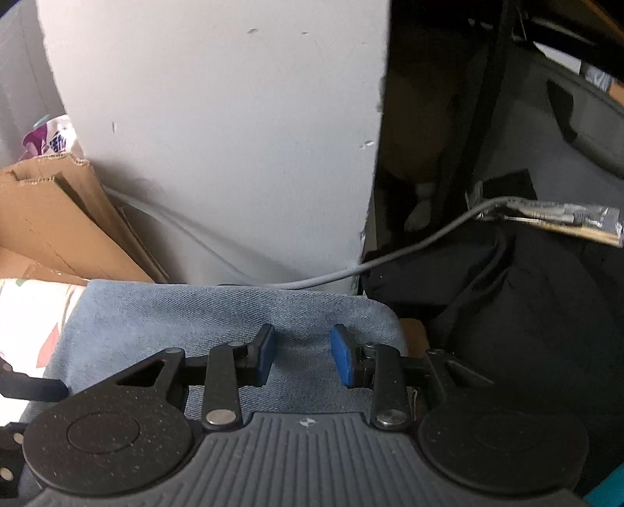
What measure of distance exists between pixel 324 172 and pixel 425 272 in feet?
0.396

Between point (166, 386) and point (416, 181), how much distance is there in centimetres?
43.1

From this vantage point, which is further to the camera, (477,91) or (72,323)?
(477,91)

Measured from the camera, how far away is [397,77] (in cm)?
32.0

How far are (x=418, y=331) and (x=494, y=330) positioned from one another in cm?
5.8

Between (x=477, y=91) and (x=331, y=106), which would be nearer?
(x=331, y=106)

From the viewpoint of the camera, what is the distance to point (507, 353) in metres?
0.158

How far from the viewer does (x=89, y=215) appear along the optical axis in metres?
0.178

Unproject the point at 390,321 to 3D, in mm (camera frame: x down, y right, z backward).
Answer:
(28, 39, -136)

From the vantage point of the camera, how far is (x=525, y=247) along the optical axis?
210 mm

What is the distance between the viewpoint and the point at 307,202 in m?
0.189

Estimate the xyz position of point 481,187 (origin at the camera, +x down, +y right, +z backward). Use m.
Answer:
(-0.091, 0.205, -0.294)

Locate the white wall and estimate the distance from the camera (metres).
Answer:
(218, 137), 0.158 metres

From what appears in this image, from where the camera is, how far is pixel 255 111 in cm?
14.3

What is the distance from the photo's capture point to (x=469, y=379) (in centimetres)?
7.2

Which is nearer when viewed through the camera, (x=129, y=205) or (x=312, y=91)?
(x=312, y=91)

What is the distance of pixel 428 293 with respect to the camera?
218 millimetres

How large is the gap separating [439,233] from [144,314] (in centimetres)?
28.0
